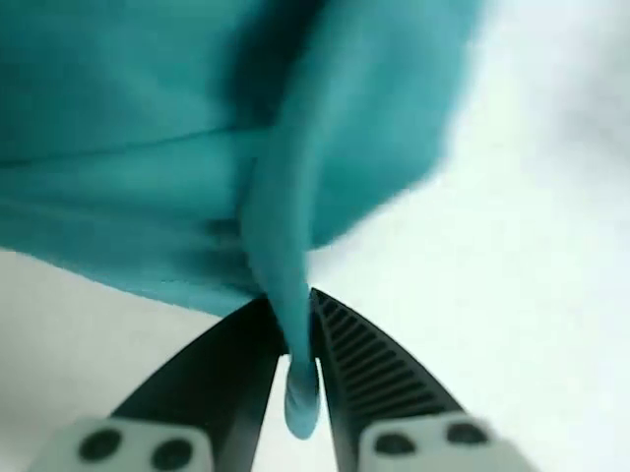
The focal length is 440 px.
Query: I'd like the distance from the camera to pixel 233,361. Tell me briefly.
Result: Its depth is about 10.1 cm.
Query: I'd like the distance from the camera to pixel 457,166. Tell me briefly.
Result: Its depth is about 11.5 cm.
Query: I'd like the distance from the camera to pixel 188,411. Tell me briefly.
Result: Its depth is about 8.5 cm.
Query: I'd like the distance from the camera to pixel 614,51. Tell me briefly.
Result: Its depth is about 10.2 cm.
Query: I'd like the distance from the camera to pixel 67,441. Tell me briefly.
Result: Its depth is about 7.1 cm.
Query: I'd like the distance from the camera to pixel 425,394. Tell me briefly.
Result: Its depth is about 8.8 cm.
